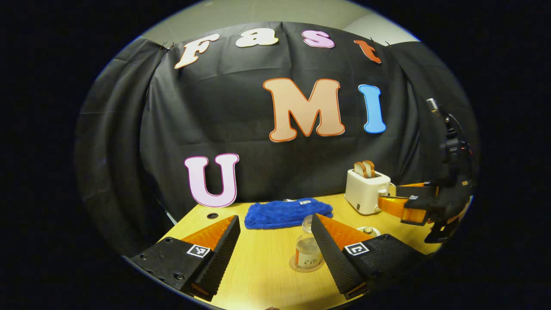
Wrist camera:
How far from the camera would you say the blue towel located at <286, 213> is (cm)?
46.8cm.
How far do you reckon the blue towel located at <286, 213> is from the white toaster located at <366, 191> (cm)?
30.4cm.
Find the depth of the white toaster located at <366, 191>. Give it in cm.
39.6cm.
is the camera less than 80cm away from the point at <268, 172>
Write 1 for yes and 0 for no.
1
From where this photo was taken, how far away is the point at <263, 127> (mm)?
559mm.
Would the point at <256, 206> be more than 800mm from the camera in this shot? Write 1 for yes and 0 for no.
0
